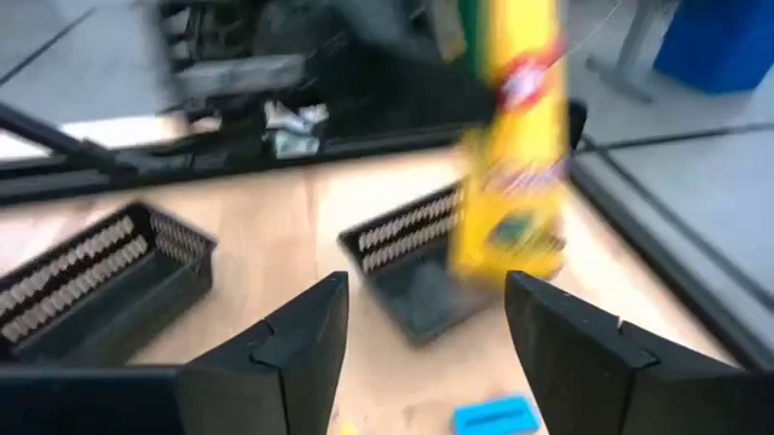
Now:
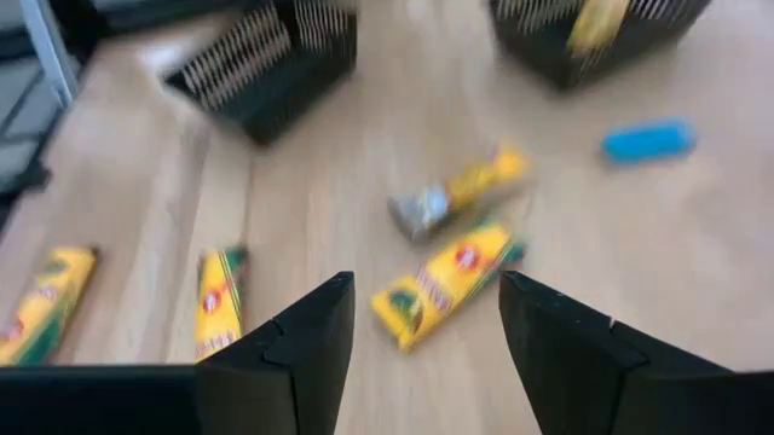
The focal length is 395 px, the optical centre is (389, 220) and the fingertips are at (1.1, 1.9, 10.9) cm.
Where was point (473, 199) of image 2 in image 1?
out of view
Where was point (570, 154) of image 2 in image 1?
[419, 423]
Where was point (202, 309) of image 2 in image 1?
out of view
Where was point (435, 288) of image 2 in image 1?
out of view
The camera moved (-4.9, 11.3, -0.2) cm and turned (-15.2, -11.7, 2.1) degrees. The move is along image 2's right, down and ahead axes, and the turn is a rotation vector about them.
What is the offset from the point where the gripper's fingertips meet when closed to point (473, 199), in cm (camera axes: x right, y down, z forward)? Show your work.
Match in image 1: out of view, so can't triangulate
Depth by eye ≈ 25.9 cm
Right of the camera = (x − centre x) × depth / focal length = (473 − 389) × 25.9 / 395 = 5.5 cm
Down from the camera = (y − centre y) × depth / focal length = (199 − 220) × 25.9 / 395 = -1.4 cm
Offset = (right, down, depth) − fingertips = (5.5, -1.4, 25.9) − (1.1, 1.9, 10.9) = (4.4, -3.3, 15.0) cm
Between the fingers? no
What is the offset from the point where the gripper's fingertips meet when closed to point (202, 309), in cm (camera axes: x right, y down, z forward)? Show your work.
Match in image 1: out of view, so can't triangulate
Depth by eye ≈ 24.3 cm
Right of the camera ≈ -11.6 cm
Down from the camera ≈ 5.6 cm
Offset = (right, down, depth) − fingertips = (-11.6, 5.6, 24.3) − (1.1, 1.9, 10.9) = (-12.7, 3.7, 13.4) cm
Between the fingers? no
